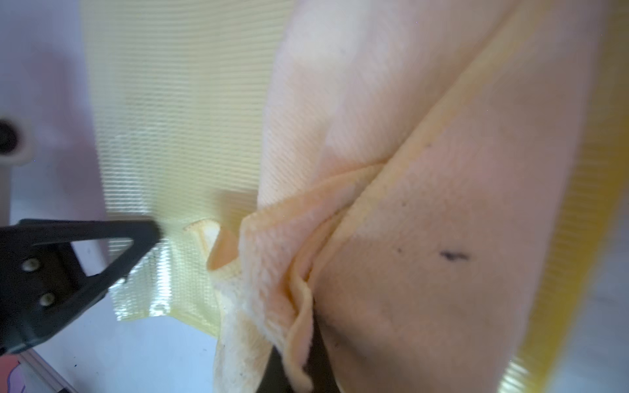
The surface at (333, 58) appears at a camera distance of 3.2 inches.
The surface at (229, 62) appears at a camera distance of 4.2 inches.
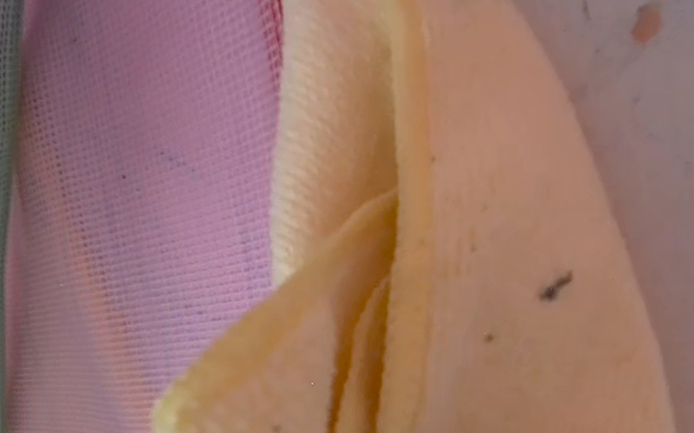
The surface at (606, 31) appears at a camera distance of 5.0 inches.
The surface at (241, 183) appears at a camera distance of 7.4 inches.
